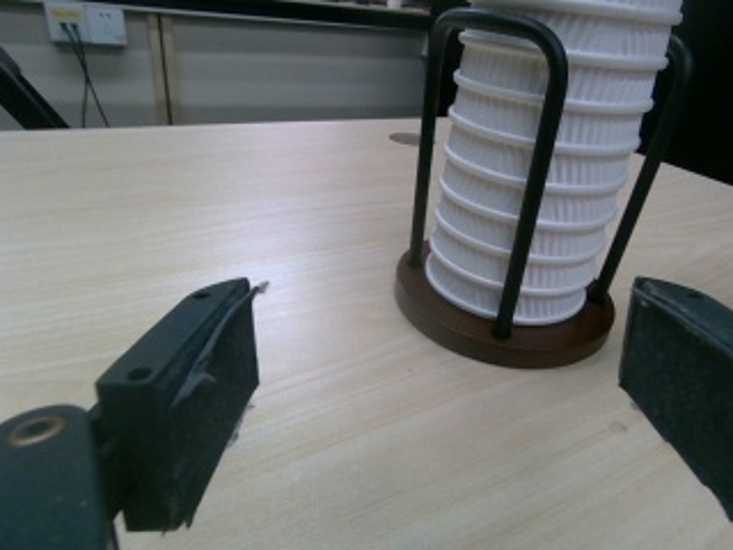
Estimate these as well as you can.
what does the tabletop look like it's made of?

light wood or wood-look laminate

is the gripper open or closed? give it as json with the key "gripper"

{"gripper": "open"}

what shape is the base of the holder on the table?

the base is round, like a flat disc.

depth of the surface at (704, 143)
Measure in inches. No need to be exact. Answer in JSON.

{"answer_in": 39}

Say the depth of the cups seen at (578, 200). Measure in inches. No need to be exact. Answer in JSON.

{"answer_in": 7}

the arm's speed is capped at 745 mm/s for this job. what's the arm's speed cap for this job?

the arm's speed is capped at 745 mm/s.

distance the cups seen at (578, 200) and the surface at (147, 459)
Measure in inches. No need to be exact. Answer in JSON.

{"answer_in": 7}

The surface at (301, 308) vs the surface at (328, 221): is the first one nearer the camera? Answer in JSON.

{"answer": true}

